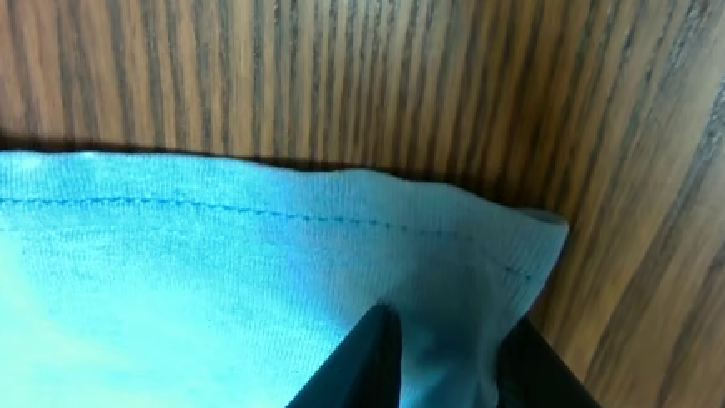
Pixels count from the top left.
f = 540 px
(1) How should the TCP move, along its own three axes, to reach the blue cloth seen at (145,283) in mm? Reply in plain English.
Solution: It needs 56 mm to the left, 4 mm up and 8 mm forward.
